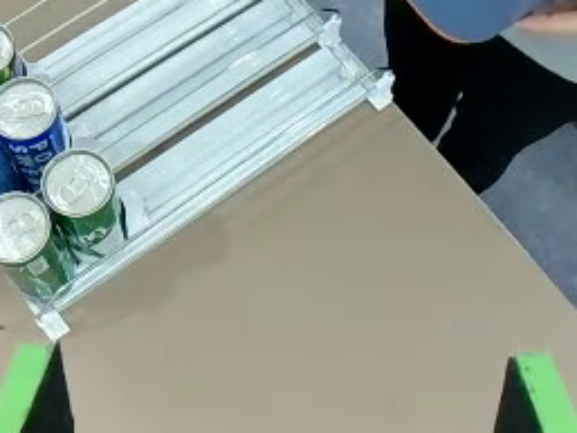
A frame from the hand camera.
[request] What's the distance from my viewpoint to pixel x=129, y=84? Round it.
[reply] The depth is 29 inches.
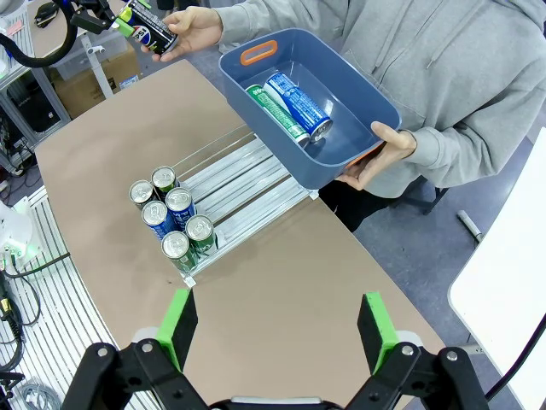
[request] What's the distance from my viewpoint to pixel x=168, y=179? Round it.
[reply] The depth is 24 inches.
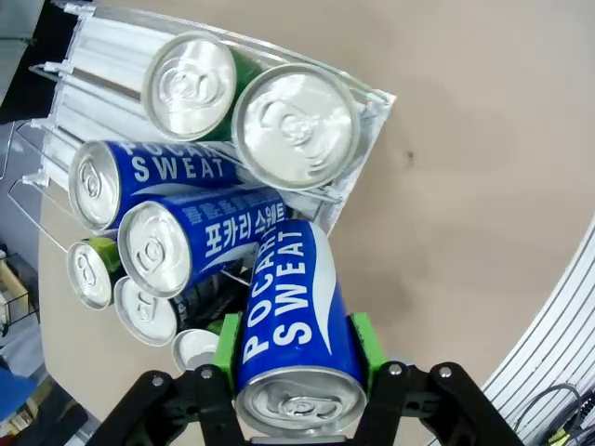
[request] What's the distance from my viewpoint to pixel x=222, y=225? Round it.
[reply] The depth is 7 inches.
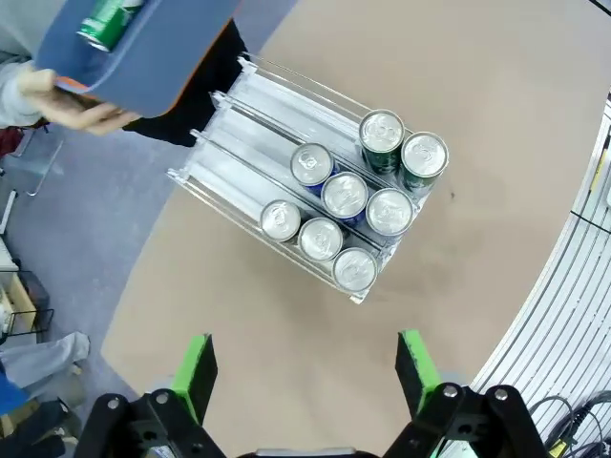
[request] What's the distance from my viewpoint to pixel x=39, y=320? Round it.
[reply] The depth is 67 inches.
